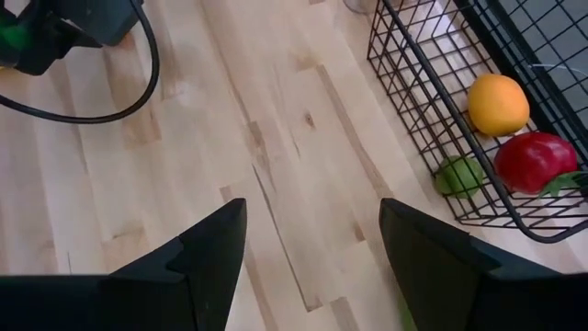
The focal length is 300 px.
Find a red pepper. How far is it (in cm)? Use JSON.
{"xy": [536, 161], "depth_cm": 30.2}
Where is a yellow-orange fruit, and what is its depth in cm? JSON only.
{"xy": [497, 99], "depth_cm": 33.1}
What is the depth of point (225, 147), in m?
0.350
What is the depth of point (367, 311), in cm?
30.6
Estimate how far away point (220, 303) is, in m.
0.076
